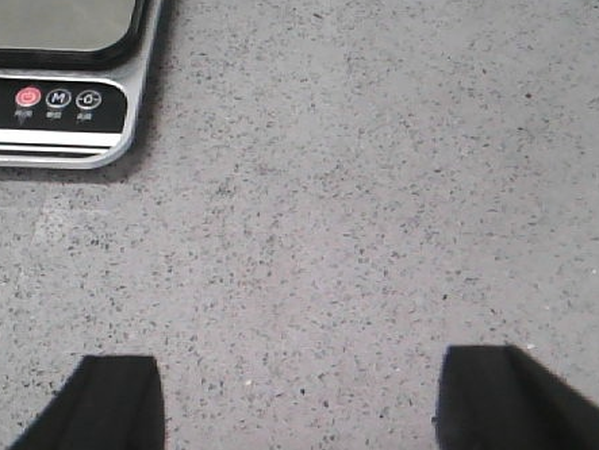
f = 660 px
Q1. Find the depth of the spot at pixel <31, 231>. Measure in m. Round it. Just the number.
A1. 0.31

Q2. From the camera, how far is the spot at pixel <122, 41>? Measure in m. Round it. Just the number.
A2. 0.33

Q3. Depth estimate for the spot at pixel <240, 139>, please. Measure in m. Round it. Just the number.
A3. 0.34

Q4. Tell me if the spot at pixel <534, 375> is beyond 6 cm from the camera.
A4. yes

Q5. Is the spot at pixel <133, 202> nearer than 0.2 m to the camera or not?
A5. no

